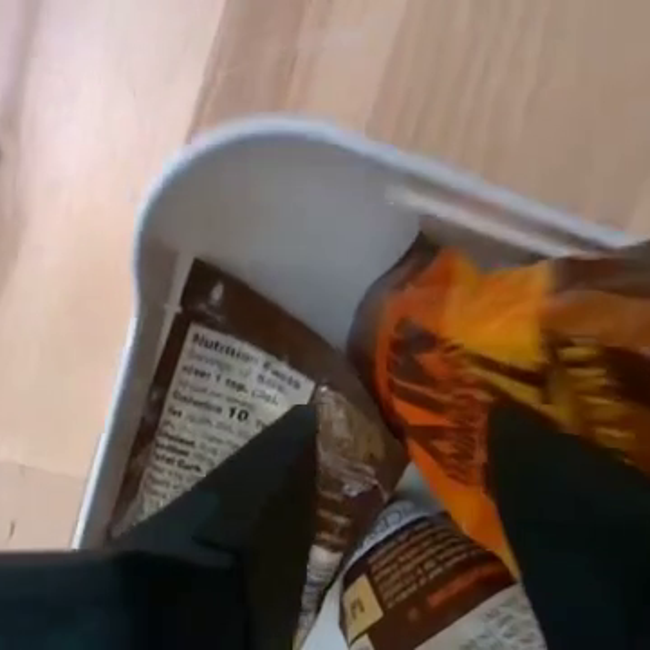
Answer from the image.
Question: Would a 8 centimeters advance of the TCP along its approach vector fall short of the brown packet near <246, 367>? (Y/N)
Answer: N

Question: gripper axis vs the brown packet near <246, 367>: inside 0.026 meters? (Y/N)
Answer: N

